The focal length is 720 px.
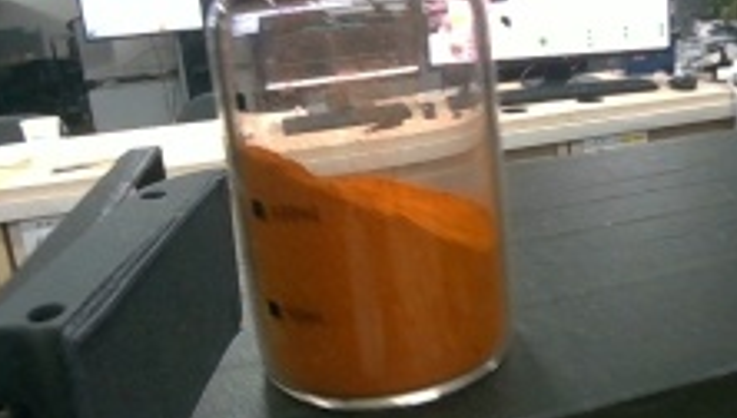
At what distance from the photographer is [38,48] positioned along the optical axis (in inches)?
209.59

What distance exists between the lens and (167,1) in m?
4.328

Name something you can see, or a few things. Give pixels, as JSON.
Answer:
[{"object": "jar", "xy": [356, 124]}]

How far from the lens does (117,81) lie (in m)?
4.567

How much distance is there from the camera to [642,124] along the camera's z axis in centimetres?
138.1

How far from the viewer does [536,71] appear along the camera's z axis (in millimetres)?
1919

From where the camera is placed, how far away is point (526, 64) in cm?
192.2

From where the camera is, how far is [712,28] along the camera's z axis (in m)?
1.623

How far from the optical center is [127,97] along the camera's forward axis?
4.596m
